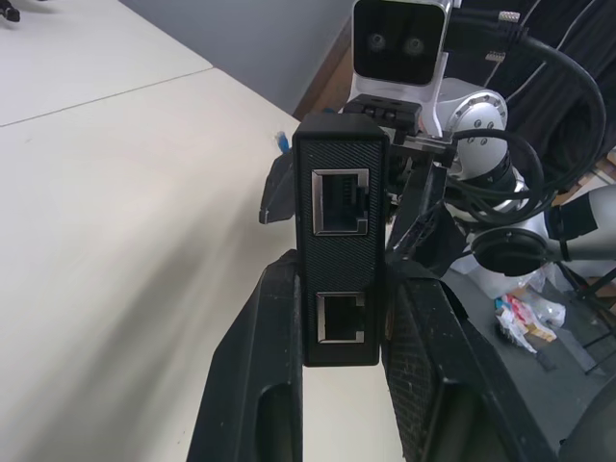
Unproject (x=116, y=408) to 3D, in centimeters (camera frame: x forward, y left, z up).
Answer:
(18.5, 9.4, -8.7)

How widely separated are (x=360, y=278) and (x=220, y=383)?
0.132ft

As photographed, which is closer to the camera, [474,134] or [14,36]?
[474,134]

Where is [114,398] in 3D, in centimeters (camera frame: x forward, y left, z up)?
(18.8, 9.7, -8.4)

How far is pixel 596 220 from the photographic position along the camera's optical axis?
32.5 cm

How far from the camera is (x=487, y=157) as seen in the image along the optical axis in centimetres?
29.5

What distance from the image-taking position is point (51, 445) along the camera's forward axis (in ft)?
0.529

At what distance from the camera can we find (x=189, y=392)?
212 mm

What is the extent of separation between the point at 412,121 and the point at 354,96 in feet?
0.138

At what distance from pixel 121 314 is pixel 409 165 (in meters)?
0.185

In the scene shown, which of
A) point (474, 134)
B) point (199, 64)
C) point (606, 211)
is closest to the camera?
point (474, 134)

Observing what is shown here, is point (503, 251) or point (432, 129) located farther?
point (503, 251)

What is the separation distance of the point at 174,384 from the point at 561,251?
34.0cm

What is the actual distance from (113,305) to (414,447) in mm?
206

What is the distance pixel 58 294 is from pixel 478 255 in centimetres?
33.8

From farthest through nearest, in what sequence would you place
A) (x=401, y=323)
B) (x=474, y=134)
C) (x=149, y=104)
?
(x=149, y=104) → (x=474, y=134) → (x=401, y=323)

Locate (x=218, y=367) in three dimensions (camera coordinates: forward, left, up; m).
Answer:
(0.063, 0.015, -0.022)

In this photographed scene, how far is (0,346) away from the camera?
177 mm

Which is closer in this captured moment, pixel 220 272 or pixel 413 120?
pixel 413 120

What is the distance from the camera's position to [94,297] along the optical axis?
0.222 m

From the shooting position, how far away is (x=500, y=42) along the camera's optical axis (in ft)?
0.575

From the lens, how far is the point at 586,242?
330 mm

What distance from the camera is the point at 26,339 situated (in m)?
0.185
